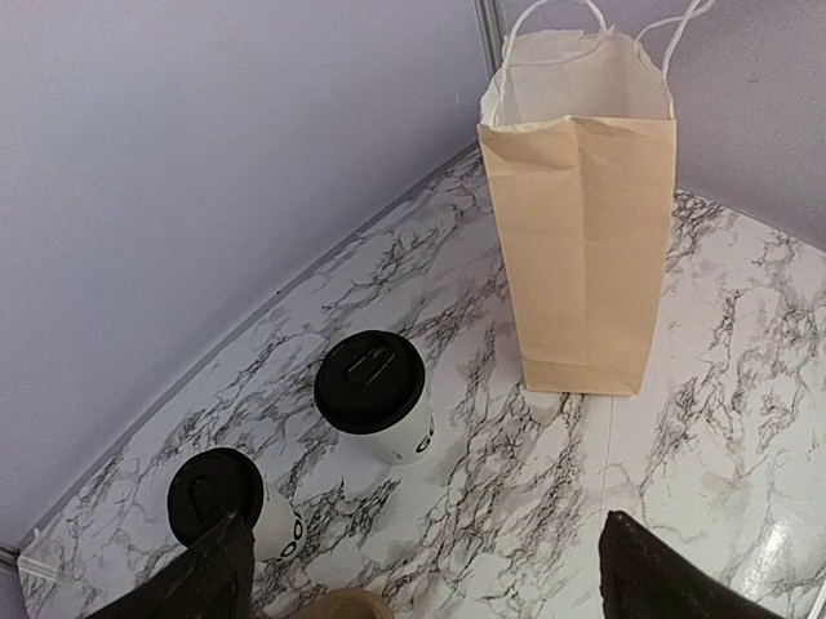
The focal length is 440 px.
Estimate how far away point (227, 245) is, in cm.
53.5
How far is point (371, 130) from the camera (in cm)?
61.1
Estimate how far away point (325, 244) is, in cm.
64.2
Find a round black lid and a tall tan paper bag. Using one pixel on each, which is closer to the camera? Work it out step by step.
Round black lid: pixel (371, 377), depth ≈ 31.9 cm
Tall tan paper bag: pixel (577, 128), depth ≈ 20.4 cm
Depths: 20.4 < 31.9
Answer: tall tan paper bag
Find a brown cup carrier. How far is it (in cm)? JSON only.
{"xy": [345, 602], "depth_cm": 28.4}
